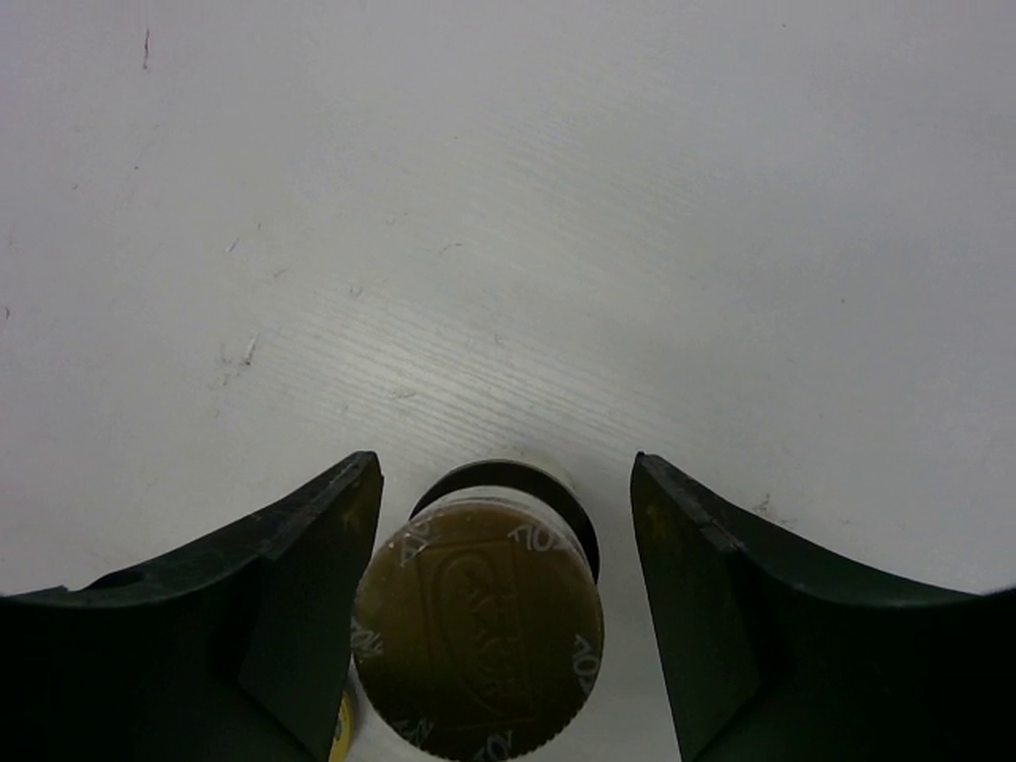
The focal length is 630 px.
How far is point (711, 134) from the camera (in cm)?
23.0
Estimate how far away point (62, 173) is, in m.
0.237
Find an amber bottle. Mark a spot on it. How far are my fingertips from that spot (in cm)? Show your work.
Where the fingertips would meet: pixel (502, 466), depth ≈ 14.9 cm
Amber bottle: pixel (478, 637), depth ≈ 6.8 cm
Ahead = object depth - fingertip depth = 6.8 - 14.9 = -8.1 cm
Right of the fingertips ≈ -0.3 cm
Down from the fingertips ≈ 0.7 cm
Straight-line distance = √(ahead² + right² + down²) = √((-8.1)² + (-0.3)² + 0.7²) = 8.1 cm
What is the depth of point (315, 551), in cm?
10.3
